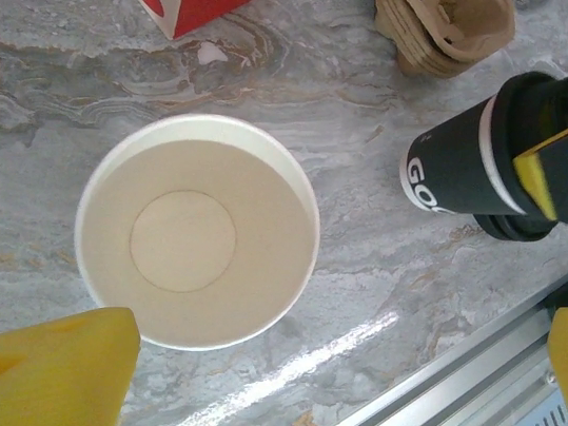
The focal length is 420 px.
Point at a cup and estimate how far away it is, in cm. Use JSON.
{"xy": [197, 227], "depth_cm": 26.0}
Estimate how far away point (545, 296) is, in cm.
41.2
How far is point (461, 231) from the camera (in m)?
0.382
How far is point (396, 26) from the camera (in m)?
0.328
